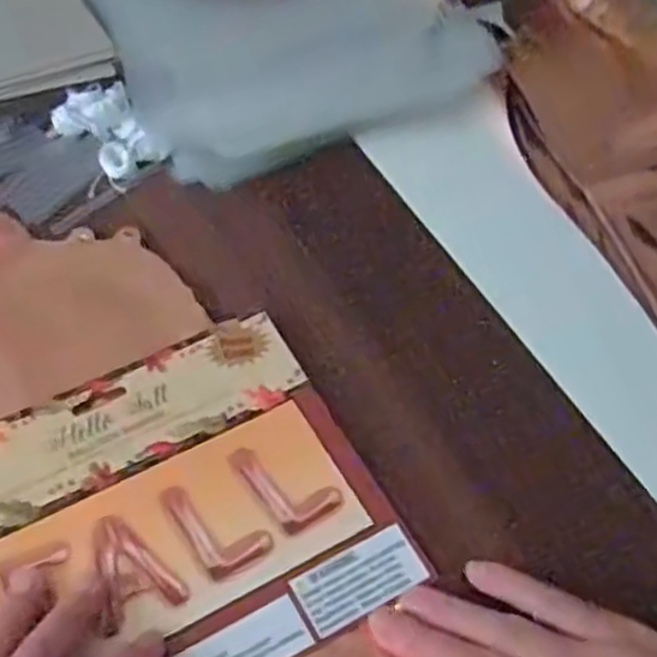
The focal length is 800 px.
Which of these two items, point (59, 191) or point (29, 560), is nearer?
point (29, 560)

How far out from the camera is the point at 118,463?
1.193 feet

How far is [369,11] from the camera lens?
21.59 inches

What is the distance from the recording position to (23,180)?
456 millimetres

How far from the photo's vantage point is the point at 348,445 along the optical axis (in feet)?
1.254

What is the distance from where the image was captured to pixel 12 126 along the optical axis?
18.80 inches

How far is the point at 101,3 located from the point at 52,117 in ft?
0.318

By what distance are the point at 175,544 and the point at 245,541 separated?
0.102 ft

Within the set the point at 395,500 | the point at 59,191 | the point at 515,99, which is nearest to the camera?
the point at 395,500

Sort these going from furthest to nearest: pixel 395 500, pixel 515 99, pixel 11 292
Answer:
pixel 515 99, pixel 11 292, pixel 395 500

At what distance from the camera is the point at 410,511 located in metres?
0.369

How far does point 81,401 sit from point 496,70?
1.131 ft

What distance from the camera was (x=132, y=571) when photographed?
0.336 meters

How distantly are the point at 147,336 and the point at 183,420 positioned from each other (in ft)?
0.171

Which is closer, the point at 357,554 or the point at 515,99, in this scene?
the point at 357,554

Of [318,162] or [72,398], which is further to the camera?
[318,162]

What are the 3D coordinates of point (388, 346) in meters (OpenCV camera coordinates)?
(0.032, 0.010, 0.430)

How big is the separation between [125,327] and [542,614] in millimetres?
238

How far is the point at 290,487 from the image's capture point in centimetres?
36.6

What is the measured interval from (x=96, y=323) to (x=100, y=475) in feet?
0.278

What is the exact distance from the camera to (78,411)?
37.4 centimetres

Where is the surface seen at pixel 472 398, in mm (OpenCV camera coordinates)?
(73, 36, 411)

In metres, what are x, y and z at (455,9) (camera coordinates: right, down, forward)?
(0.083, -0.210, 0.553)
